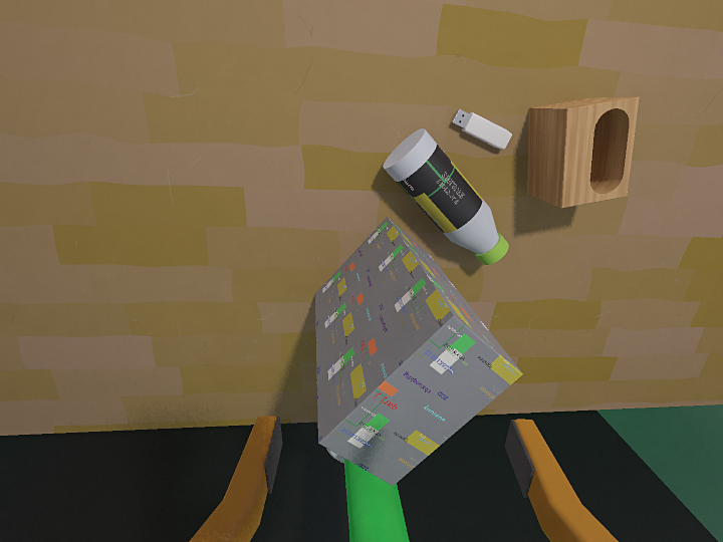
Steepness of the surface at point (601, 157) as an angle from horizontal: 90°
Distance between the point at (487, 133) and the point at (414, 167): 8 centimeters
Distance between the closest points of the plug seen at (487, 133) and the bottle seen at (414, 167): 3 centimeters
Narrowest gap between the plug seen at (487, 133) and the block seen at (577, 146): 2 centimeters
